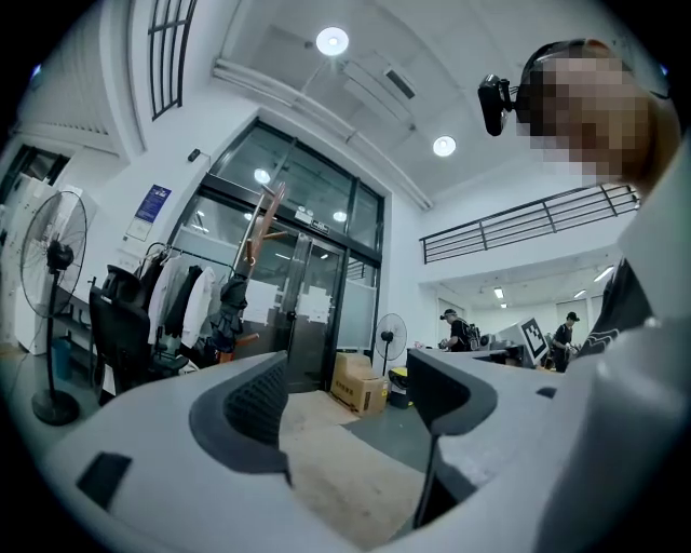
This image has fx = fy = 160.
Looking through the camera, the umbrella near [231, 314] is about 0.38 m away.
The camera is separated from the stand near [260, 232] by 0.55 m.
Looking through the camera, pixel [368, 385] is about 1.70 m away.
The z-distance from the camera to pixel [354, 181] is 3.39 m.
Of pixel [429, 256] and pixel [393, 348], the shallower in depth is pixel [393, 348].
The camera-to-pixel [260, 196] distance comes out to 2.02 m.
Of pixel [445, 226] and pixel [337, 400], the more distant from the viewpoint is pixel [445, 226].
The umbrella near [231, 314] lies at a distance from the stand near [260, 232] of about 0.31 m.
